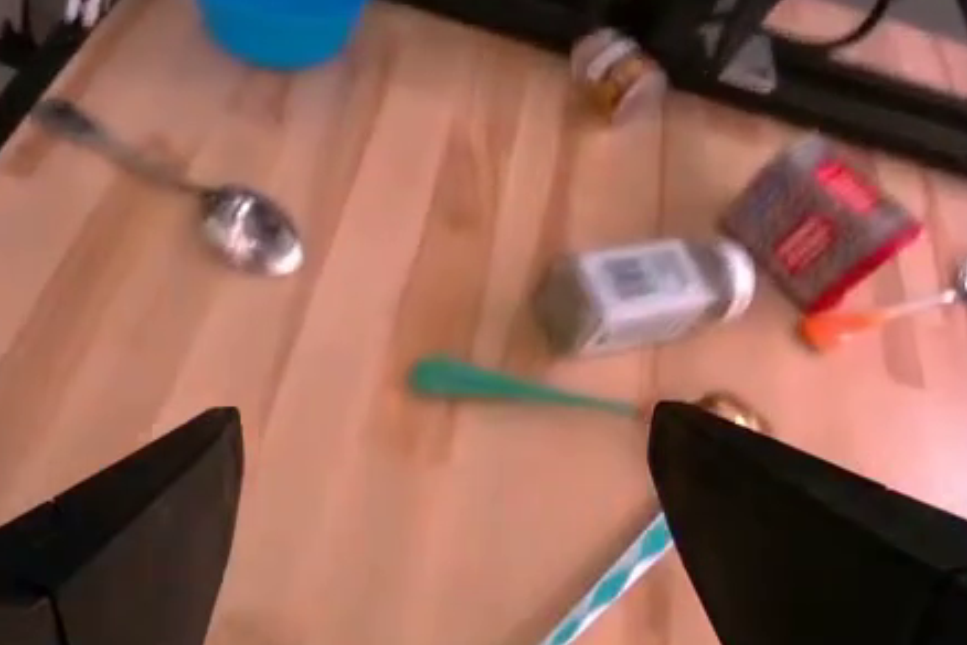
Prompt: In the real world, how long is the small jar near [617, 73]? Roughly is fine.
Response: The span of the small jar near [617, 73] along its longest direction is 6 cm.

